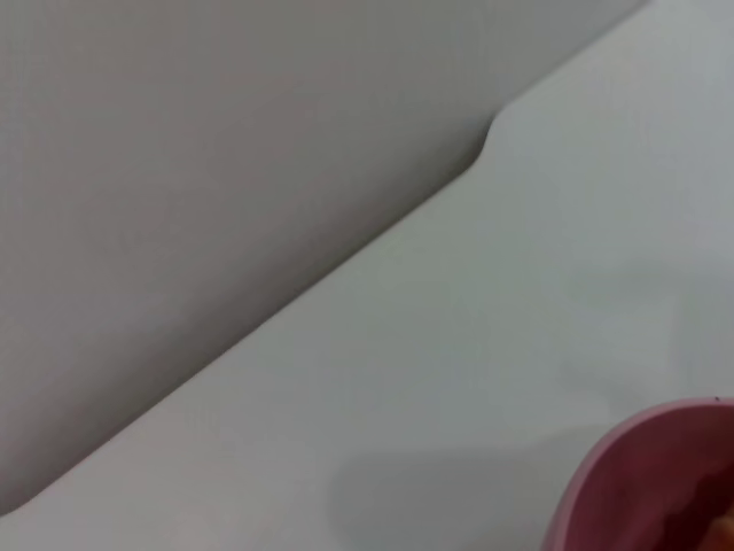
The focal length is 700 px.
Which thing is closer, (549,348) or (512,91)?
(549,348)

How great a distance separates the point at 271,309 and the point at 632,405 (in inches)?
8.06

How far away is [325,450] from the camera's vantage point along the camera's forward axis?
325mm

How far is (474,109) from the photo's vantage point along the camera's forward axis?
42.7 cm

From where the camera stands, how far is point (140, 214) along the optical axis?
0.318 m

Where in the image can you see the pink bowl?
(648,482)

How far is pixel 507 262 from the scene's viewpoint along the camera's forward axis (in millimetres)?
369

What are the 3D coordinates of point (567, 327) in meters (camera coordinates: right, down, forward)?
(0.100, 0.024, 0.338)

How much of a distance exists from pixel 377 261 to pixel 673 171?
0.168m

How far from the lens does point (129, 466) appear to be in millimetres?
342

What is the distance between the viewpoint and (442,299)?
363mm

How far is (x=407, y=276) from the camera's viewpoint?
0.377m

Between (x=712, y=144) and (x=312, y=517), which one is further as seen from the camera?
(x=712, y=144)

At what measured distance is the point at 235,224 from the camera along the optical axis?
0.358m

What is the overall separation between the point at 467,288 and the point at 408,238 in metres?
0.049

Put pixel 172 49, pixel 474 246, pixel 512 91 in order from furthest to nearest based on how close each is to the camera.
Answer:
pixel 512 91 > pixel 474 246 > pixel 172 49

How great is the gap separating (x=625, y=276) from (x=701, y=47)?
188 mm

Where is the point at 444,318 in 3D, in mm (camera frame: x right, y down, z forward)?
(43, 21, 356)
